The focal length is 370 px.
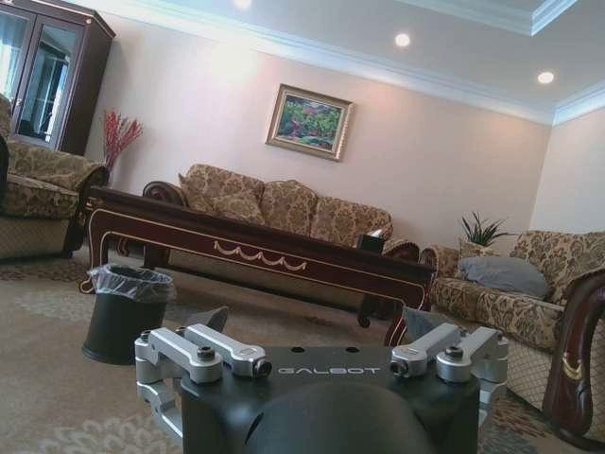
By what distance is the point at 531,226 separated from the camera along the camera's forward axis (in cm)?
380.6

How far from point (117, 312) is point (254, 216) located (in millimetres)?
2262

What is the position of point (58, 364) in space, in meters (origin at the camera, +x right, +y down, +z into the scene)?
(-0.665, 0.374, 1.015)

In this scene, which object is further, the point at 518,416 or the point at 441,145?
the point at 441,145

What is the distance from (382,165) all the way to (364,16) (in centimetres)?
140.7

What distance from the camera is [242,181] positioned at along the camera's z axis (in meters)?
3.550

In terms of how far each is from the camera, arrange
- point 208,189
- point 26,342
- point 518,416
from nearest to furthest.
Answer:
1. point 26,342
2. point 518,416
3. point 208,189

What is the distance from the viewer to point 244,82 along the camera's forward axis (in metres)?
3.842

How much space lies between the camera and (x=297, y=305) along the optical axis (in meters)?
2.706

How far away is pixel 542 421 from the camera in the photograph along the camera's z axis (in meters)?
1.484

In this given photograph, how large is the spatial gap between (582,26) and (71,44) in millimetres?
4259

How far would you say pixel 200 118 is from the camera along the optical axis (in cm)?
382.2

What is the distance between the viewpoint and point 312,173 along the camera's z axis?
3.869m

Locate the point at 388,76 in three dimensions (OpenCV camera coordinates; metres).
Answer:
(0.945, -1.622, 3.905)

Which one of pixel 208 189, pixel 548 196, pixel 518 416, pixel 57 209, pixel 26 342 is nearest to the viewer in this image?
pixel 26 342

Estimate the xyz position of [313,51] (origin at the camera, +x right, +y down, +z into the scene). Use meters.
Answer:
(0.155, -1.867, 3.874)

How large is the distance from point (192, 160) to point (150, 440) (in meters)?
3.337

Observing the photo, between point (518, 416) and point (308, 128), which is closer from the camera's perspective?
point (518, 416)

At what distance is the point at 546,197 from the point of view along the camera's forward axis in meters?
3.834

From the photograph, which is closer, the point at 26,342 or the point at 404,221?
the point at 26,342

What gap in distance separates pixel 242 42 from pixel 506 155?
3049 millimetres

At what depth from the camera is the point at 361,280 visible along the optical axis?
180.3 cm

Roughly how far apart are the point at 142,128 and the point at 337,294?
262.2cm
